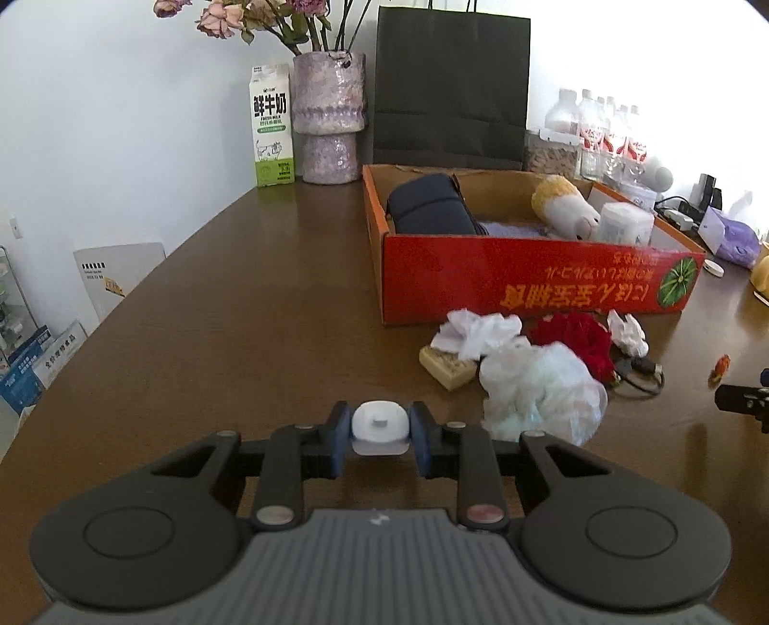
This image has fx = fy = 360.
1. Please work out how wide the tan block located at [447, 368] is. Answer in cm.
2.0 centimeters
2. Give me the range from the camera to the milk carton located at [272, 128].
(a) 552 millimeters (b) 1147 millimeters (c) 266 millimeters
a
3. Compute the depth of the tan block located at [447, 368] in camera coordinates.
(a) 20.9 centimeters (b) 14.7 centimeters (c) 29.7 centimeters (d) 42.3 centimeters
a
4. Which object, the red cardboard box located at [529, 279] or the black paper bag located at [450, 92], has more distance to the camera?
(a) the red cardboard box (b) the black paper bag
b
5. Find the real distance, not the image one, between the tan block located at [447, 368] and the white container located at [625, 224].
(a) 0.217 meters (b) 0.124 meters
a
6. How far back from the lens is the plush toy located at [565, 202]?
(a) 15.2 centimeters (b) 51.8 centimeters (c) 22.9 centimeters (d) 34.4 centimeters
d
